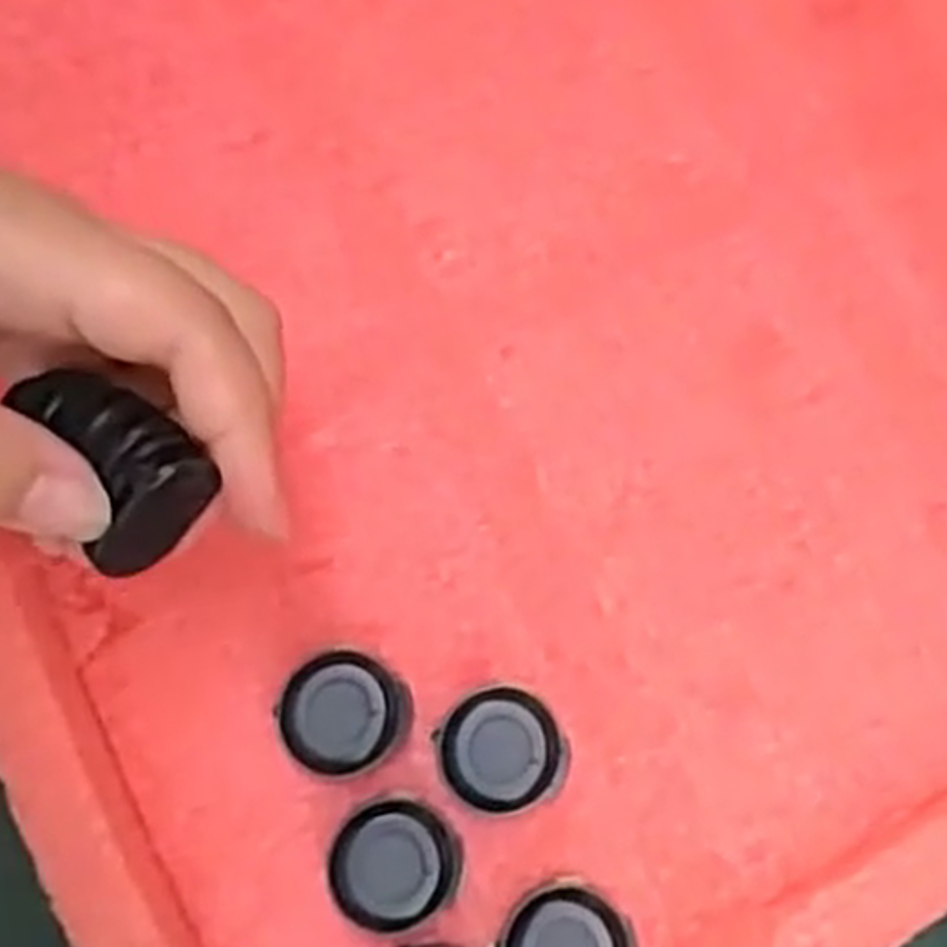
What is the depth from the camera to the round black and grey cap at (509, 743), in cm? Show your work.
Edges: (437, 750), (566, 750)
Real size across the line of sight ≈ 3.1 cm
Size in pixels = 566 − 437 = 129 px
Focal length ≈ 1340 px
Depth = focal length × real size / size in pixels = 1340 × 3.1 / 129 = 32.2 cm
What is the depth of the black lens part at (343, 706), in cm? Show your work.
Edges: (275, 714), (410, 714)
Real size across the line of sight ≈ 3.2 cm
Size in pixels = 410 − 275 = 135 px
Depth = focal length × real size / size in pixels = 1340 × 3.2 / 135 = 31.8 cm
